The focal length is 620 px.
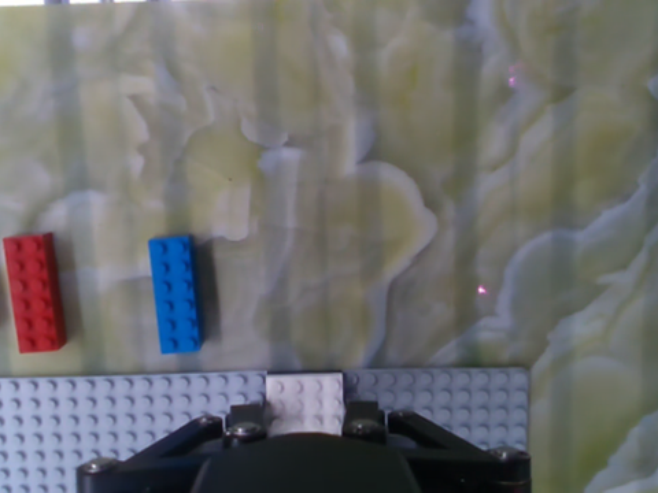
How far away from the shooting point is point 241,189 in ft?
0.83

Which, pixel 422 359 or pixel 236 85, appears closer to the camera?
pixel 236 85

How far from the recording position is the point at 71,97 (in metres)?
0.25

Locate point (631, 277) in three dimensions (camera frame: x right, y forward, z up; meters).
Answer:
(0.128, 0.266, -0.013)

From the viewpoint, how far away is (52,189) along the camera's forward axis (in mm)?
252

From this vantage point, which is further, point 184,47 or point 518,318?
point 518,318

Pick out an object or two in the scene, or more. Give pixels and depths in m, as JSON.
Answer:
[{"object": "cream-white brick", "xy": [305, 401], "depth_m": 0.244}]

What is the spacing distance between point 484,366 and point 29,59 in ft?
0.74

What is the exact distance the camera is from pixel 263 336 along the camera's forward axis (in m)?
0.26

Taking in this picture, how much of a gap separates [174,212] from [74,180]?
0.139 feet

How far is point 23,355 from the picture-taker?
0.858 ft

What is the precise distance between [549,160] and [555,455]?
0.13m

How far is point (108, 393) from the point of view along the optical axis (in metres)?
0.26

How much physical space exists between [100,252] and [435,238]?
0.459ft

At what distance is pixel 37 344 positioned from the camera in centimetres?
25.3

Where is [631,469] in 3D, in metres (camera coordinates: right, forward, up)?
(0.134, 0.280, -0.099)

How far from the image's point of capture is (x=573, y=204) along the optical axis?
0.26 metres
